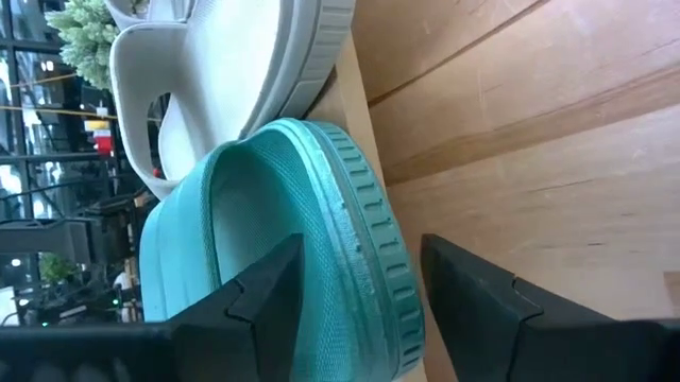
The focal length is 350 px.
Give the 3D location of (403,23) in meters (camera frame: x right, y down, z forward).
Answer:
(0.031, -0.078, 0.162)

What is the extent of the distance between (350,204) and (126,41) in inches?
6.41

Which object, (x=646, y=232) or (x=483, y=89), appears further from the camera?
(x=483, y=89)

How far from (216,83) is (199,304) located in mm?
143

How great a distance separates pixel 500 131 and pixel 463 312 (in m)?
0.077

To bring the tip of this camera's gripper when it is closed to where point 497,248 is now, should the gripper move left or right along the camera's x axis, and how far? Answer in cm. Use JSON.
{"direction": "right", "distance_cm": 5.2}

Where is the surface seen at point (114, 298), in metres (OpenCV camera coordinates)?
(-0.954, 0.470, 1.457)

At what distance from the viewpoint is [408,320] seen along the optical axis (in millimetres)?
91

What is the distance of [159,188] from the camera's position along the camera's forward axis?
17.2cm

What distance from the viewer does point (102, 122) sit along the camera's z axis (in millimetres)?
3537

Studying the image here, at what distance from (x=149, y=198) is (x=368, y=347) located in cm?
55.2

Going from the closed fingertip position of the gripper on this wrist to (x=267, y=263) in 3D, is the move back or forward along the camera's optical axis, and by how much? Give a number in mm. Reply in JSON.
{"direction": "back", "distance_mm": 29}

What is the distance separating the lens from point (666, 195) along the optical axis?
9.3cm

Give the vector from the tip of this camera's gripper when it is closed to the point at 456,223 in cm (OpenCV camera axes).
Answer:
(4.1, -0.3, 4.1)

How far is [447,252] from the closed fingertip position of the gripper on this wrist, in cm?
2.6

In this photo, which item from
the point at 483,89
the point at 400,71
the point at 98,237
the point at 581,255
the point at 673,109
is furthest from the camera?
the point at 98,237

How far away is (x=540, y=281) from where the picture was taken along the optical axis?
123 mm

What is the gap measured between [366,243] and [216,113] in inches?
5.03

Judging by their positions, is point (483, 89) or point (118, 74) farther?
point (118, 74)

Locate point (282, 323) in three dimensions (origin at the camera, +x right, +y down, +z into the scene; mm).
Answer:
(-12, 29, 74)

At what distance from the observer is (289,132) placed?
4.37 inches

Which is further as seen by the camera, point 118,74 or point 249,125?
point 118,74

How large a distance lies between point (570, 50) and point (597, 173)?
40mm

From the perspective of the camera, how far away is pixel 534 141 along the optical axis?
119mm

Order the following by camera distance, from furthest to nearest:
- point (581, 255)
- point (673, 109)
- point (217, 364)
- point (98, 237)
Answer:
point (98, 237) > point (581, 255) > point (673, 109) > point (217, 364)

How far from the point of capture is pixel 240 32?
0.494 feet

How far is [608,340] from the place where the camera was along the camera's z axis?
0.143ft
